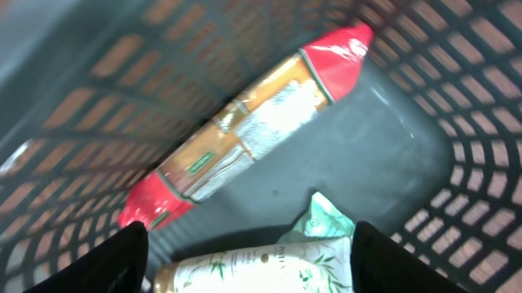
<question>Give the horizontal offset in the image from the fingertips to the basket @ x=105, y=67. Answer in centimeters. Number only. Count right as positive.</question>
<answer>-6.7</answer>
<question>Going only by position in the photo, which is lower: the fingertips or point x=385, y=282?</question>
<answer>point x=385, y=282</answer>
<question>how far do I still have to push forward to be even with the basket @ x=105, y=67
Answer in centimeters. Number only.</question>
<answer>6.8</answer>
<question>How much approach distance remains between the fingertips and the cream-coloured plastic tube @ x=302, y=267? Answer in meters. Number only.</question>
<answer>0.113</answer>
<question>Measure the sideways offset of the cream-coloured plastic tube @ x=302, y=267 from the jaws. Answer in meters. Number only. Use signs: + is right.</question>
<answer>0.055</answer>
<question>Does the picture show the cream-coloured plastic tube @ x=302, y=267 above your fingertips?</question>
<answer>no</answer>
